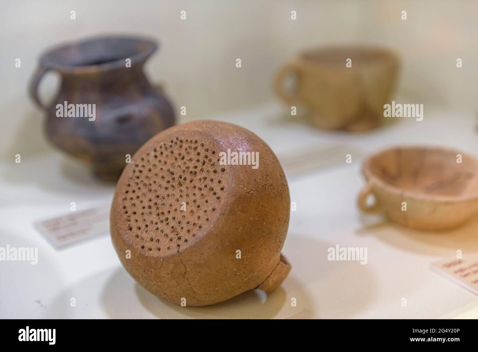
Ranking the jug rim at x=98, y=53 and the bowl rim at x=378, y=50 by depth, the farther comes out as the bowl rim.
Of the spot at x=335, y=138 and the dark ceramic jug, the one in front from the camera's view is the dark ceramic jug.
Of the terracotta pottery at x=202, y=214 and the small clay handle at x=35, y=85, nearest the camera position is the terracotta pottery.
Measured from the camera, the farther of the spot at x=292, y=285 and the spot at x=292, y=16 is the spot at x=292, y=16.
